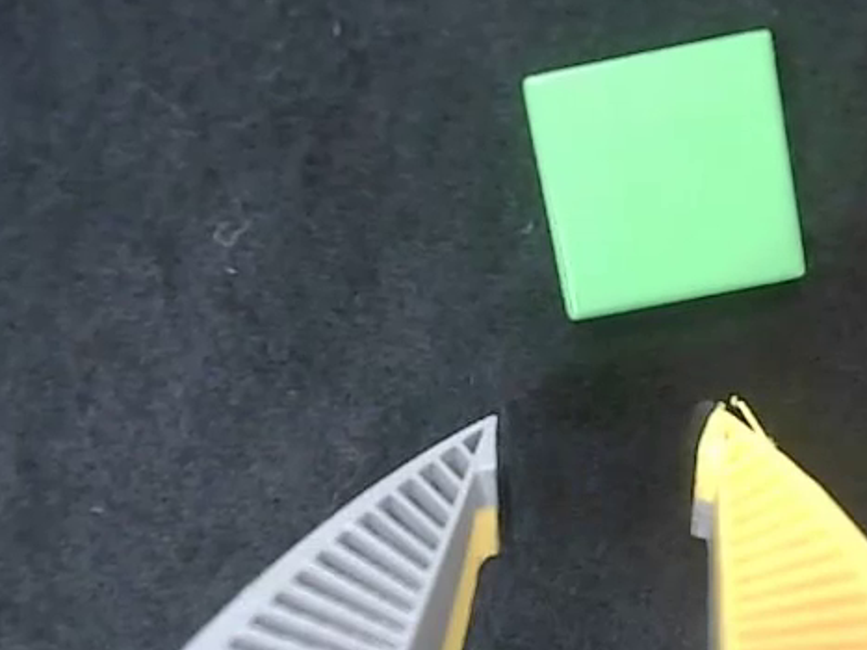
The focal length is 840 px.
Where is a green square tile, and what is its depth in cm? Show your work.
Pixel: (663, 173)
Opposite edges: (644, 52), (691, 300)
Size in pixels = sqrt((691 - 644)^2 + (300 - 52)^2) = 252 px
Physical size ≈ 3.5 cm
Distance from the camera = focal length * physical size / size in pixels = 840 * 3.5 / 252 = 11.7 cm
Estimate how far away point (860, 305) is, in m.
0.133
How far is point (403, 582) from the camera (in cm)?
9.2
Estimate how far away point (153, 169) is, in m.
0.129
